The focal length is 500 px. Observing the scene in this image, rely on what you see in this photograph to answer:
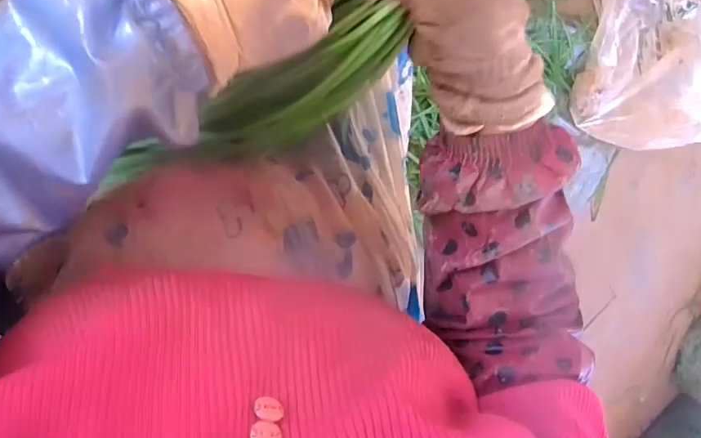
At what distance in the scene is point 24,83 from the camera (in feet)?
0.538

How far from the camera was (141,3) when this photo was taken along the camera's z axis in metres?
0.173

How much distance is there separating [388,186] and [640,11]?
0.978m

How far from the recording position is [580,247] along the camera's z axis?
48.04 inches

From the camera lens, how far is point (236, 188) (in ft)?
1.010

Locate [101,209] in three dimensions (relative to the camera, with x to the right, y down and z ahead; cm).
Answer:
(-14.6, -0.2, 27.1)

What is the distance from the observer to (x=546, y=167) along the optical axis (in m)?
0.261

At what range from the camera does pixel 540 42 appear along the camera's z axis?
36.96 inches

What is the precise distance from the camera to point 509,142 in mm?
259

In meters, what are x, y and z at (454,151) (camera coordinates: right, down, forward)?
(0.060, -0.037, 0.284)

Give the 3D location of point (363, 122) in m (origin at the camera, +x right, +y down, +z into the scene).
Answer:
(0.011, -0.077, 0.400)

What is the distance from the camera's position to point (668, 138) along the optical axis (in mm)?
1067

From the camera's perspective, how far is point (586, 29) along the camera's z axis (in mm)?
999

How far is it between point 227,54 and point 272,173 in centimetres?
15.7
